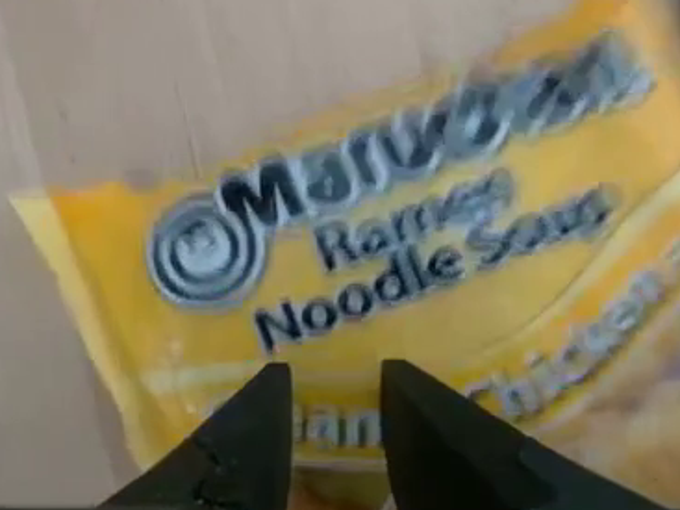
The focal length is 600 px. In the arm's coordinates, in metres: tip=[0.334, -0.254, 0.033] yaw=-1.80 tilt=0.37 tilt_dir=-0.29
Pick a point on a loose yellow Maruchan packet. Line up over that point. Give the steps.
Loose yellow Maruchan packet: pixel (423, 297)
Spot straight below the gripper: (331, 384)
Gap right in the picture ≈ 0.017 m
Gap up in the picture ≈ 0.016 m
Picture right, in the arm's axes = (cos(yaw), sin(yaw)) = (cos(-1.80), sin(-1.80)) = (-0.227, -0.974)
Picture up, in the arm's axes = (-sin(yaw), cos(yaw)) = (0.974, -0.227)
Move = gap right * picture right + gap up * picture up = 0.017 * (-0.227, -0.974) + 0.016 * (0.974, -0.227) = (0.012, -0.020) m
Goal = tip + move = (0.334, -0.254) + (0.012, -0.020) = (0.346, -0.274) m
Length of the move = sqrt(0.012^2 + (-0.020)^2) = 0.023 m
Lined up before the move (within 0.02 m)? 0.023 >= 0.02, so no
